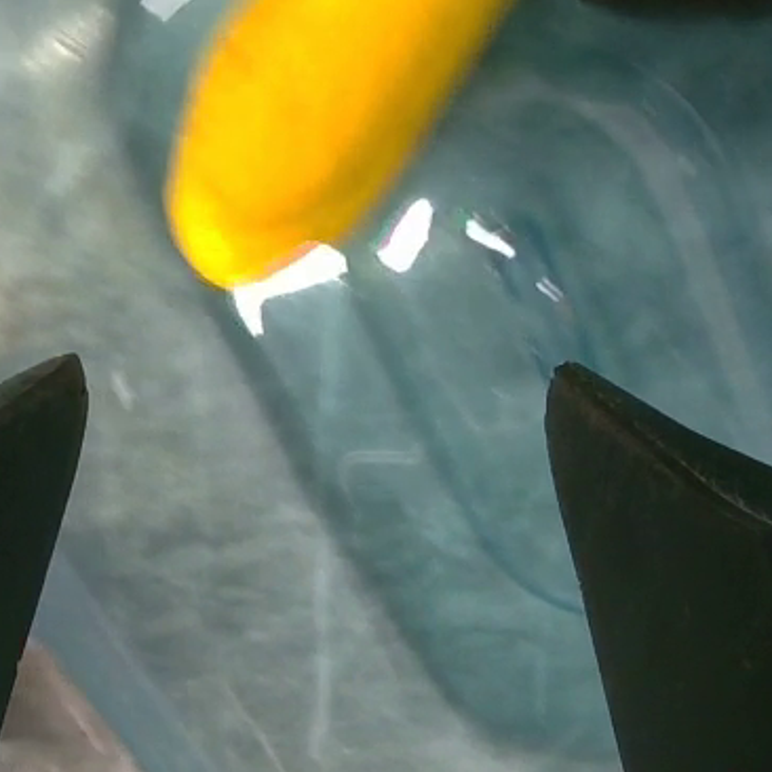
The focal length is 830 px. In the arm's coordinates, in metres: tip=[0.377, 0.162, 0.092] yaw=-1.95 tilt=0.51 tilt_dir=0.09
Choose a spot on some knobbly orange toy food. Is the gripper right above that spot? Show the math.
Knobbly orange toy food: at (334, 66)
Spot straight below the gripper: (395, 229)
Error right in the picture ≈ -0.003 m
Error up in the picture ≈ 0.051 m
Picture right, in the arm's axes = (cos(yaw), sin(yaw)) = (cos(-1.95), sin(-1.95)) = (-0.370, -0.929)
Picture up, in the arm's axes = (-sin(yaw), cos(yaw)) = (0.929, -0.370)
Move = error right * picture right + error up * picture up = -0.003 * (-0.370, -0.929) + 0.051 * (0.929, -0.370) = (0.048, -0.016) m
Goal = tip + move = (0.377, 0.162) + (0.048, -0.016) = (0.425, 0.146) m
Length of the move = sqrt(0.048^2 + (-0.016)^2) = 0.051 m
Lined up (within 0.02 m)? 0.051 >= 0.02, so no
